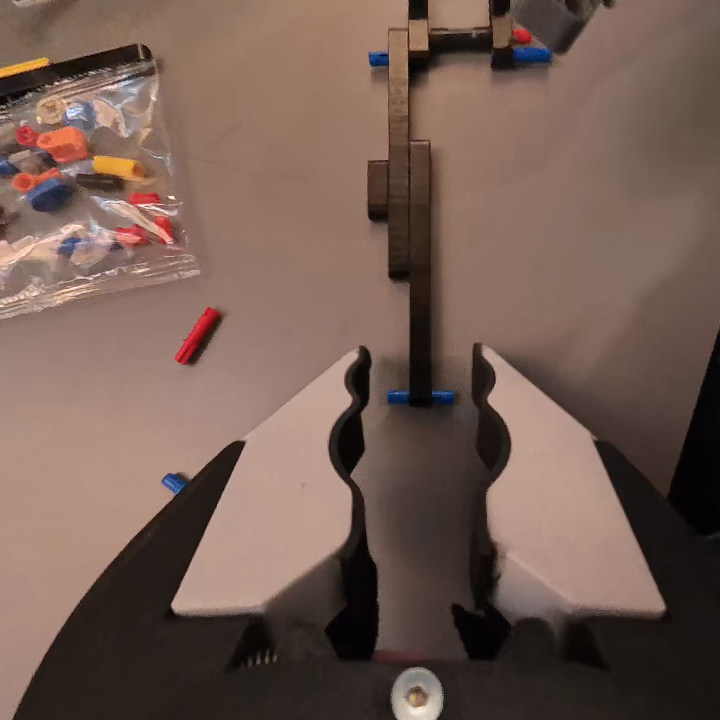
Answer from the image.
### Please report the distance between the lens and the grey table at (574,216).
163 mm

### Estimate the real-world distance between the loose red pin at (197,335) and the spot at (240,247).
39 mm

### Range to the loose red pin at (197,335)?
172 mm

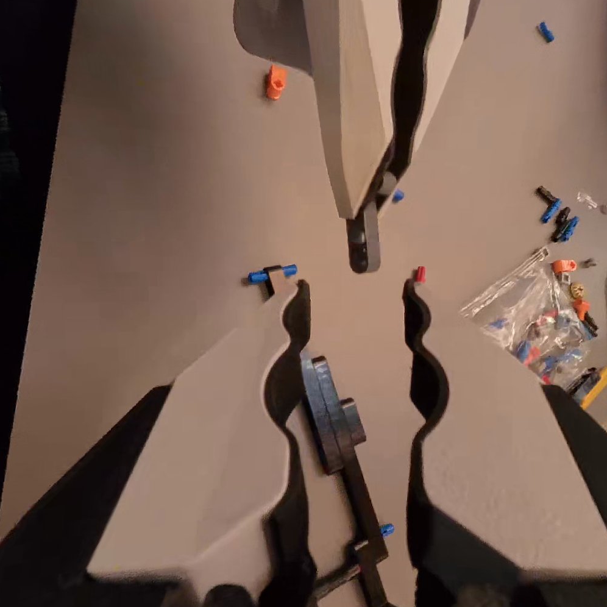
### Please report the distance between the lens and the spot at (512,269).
310 mm

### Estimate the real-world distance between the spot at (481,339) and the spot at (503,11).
360 mm

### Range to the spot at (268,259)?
246 mm

